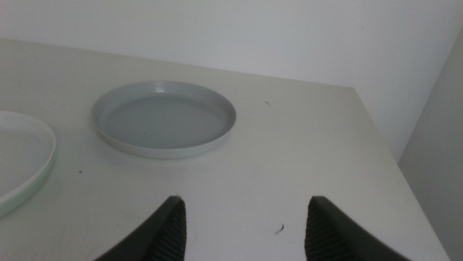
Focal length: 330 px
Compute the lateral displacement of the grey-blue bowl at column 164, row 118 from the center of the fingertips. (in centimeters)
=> 10.0 cm left.
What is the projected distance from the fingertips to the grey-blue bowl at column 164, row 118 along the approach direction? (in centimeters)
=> About 32.7 cm along the axis.
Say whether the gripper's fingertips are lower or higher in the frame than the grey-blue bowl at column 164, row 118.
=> The gripper's fingertips are lower in the frame.
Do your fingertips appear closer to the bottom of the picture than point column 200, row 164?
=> Yes.
